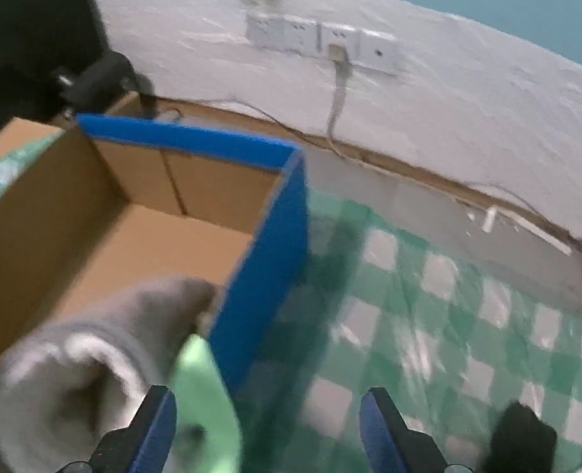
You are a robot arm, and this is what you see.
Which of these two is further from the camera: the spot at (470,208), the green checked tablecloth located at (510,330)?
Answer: The spot at (470,208).
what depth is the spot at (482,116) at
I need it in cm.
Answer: 71.8 cm.
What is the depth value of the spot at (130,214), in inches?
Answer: 15.2 in.
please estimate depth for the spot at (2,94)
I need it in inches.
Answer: 29.9 in.
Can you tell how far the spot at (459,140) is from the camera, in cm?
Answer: 78.8 cm.
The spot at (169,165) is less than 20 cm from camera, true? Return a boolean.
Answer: False
